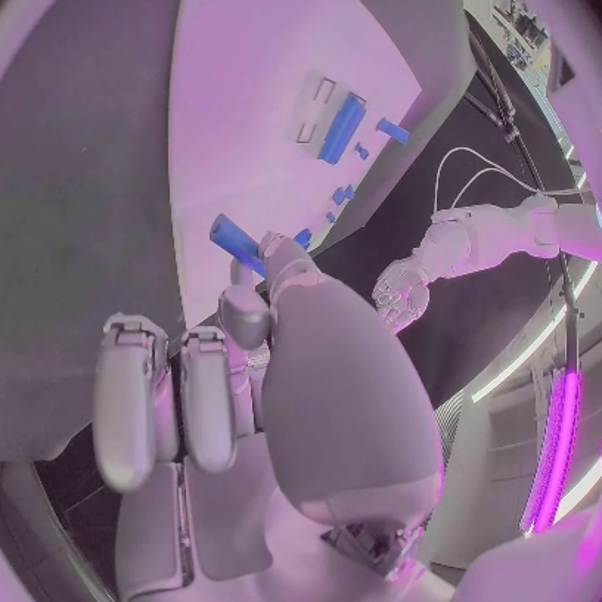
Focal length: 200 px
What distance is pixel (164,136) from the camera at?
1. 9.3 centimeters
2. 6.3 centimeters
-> 1.
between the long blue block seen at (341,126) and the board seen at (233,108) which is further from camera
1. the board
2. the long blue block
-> 2.
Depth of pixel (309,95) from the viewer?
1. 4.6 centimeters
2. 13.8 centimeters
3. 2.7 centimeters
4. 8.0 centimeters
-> 2.
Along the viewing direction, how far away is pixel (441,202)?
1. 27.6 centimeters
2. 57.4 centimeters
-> 2.
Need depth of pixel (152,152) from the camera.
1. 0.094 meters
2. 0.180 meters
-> 1.
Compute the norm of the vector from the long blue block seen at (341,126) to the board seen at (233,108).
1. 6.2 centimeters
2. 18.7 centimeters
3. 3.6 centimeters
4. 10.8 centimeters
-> 4.
